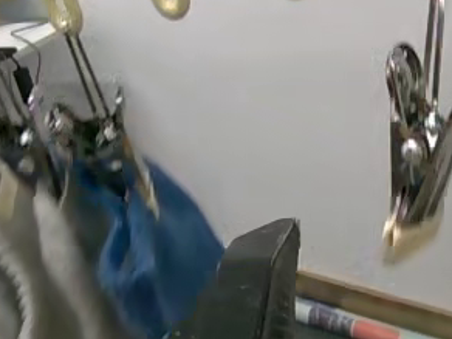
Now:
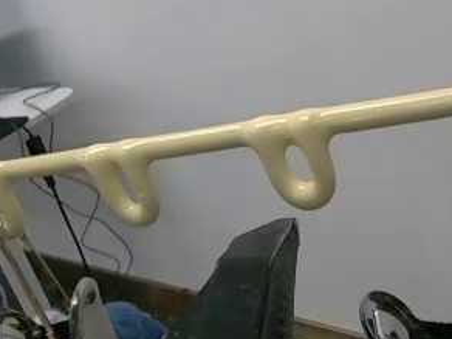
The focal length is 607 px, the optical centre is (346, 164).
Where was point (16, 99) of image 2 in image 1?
[3, 31]
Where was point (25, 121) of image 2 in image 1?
[13, 52]
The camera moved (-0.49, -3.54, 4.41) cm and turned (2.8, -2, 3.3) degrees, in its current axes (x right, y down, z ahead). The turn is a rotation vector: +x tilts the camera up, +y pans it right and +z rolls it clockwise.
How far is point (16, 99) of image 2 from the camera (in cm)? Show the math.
Match in image 1: (3, 31)
Lens distortion: too large to triangulate
Depth: about 105.0 cm
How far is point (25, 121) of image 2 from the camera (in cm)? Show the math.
Match in image 1: (13, 52)
Lens distortion: too large to triangulate
Depth: about 96.8 cm
